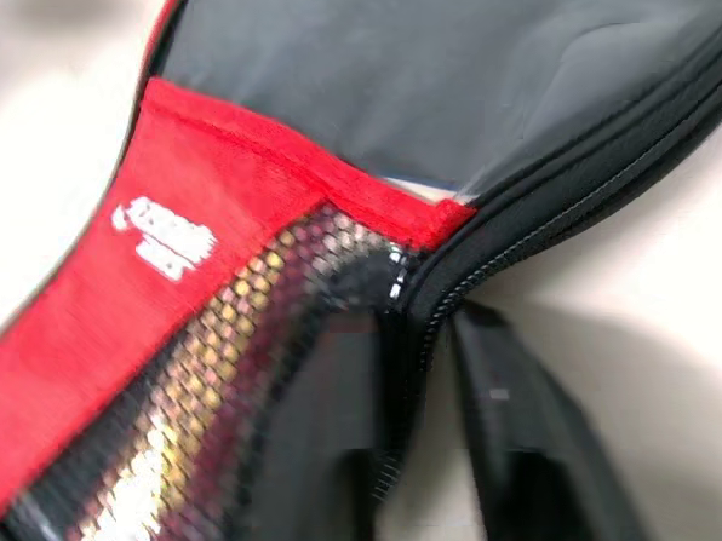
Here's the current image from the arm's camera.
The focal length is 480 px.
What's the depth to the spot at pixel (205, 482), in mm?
96 mm

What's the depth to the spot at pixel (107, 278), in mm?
131 mm

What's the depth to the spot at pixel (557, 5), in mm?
107 mm

